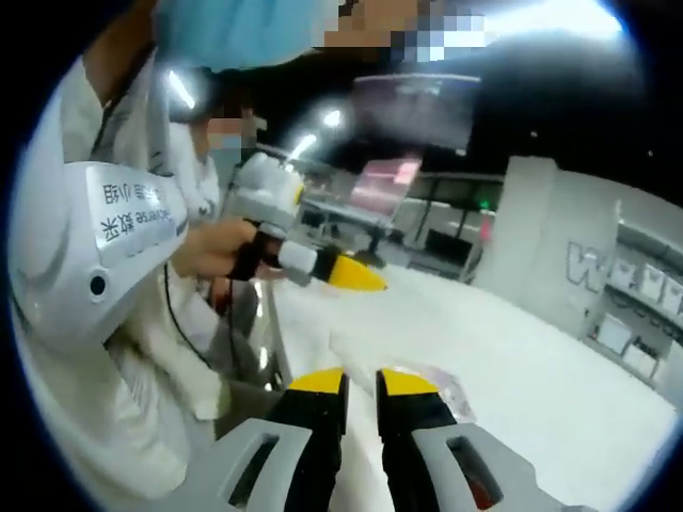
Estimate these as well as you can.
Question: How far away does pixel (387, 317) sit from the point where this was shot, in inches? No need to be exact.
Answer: Pixel (387, 317) is at a depth of 12 in.

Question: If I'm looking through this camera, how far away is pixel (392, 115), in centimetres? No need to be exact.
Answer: Pixel (392, 115) is at a depth of 72 cm.

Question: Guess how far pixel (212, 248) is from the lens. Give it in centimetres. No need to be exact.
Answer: The distance between the lens and pixel (212, 248) is 19 cm.

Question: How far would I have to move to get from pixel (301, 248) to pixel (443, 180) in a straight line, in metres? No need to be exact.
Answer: The vector from pixel (301, 248) to pixel (443, 180) has a length of 4.63 m.

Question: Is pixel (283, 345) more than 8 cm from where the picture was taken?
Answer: Yes.

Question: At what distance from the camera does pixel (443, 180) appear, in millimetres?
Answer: Looking through the camera, pixel (443, 180) is about 4108 mm away.

